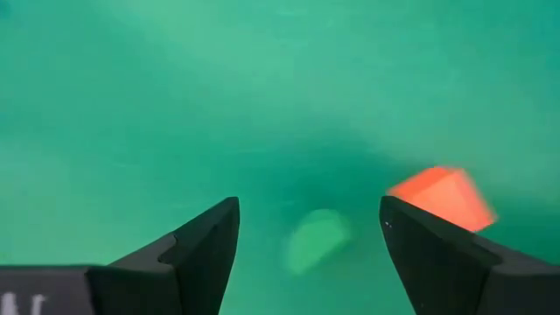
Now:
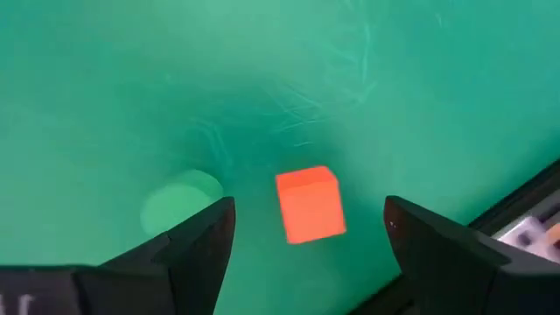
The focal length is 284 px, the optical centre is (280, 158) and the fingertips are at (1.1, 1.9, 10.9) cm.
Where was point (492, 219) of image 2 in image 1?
out of view
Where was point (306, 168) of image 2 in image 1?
[417, 174]
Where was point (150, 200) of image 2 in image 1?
[288, 242]
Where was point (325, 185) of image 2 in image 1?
[446, 182]
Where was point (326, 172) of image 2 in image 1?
[440, 171]
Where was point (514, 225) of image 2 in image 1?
out of view
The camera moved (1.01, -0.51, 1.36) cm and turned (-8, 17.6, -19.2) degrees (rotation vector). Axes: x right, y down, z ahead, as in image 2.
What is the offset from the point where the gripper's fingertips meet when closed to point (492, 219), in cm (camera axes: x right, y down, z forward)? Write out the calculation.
In image 1: out of view, so can't triangulate
Estimated depth ≈ 18.0 cm
Right of the camera ≈ 13.6 cm
Down from the camera ≈ 3.9 cm
Offset = (right, down, depth) - fingertips = (13.6, 3.9, 18.0) - (1.1, 1.9, 10.9) = (12.5, 2.0, 7.1) cm
Between the fingers? no
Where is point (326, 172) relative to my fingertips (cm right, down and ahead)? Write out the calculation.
In image 1: (440, 171)
Lens distortion: small, but the parallax is too slight for a reliable depth
Estimated depth ≈ 15.8 cm
Right of the camera = (x - centre x) * depth / focal length = (326 - 280) * 15.8 / 284 = 2.6 cm
Down from the camera = (y - centre y) * depth / focal length = (172 - 158) * 15.8 / 284 = 0.8 cm
Offset = (right, down, depth) - fingertips = (2.6, 0.8, 15.8) - (1.1, 1.9, 10.9) = (1.5, -1.1, 4.9) cm
Between the fingers? no
